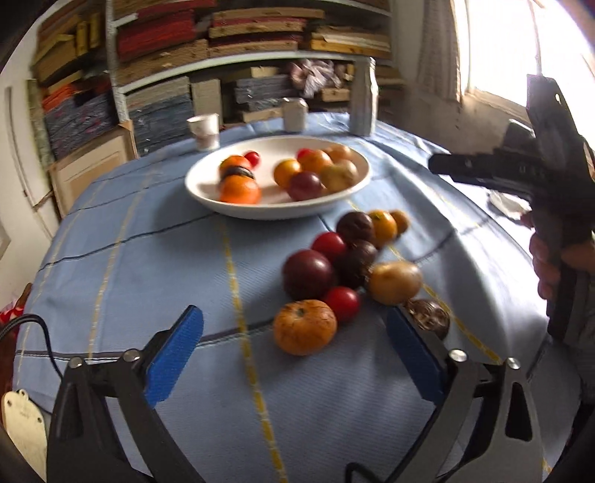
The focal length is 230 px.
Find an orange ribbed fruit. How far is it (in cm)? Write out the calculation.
Pixel: (305, 327)
Endpoints: (273, 333), (337, 322)
Span in the image = sqrt((337 - 273)^2 + (333 - 322)^2) = 65 px
Physical span ≈ 4.0 cm
Distance = focal length * physical span / span in the image = 230 * 4.0 / 65 = 14.2 cm
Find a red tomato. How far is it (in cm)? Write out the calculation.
Pixel: (342, 303)
Endpoints: (333, 287), (354, 317)
Span in the image = sqrt((354 - 333)^2 + (317 - 287)^2) = 37 px
Physical span ≈ 2.6 cm
Distance = focal length * physical span / span in the image = 230 * 2.6 / 37 = 16.2 cm
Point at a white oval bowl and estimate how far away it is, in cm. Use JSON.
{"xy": [346, 193], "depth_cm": 22.5}
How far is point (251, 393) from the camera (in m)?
0.123
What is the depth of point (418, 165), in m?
0.356
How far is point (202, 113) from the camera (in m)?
1.119
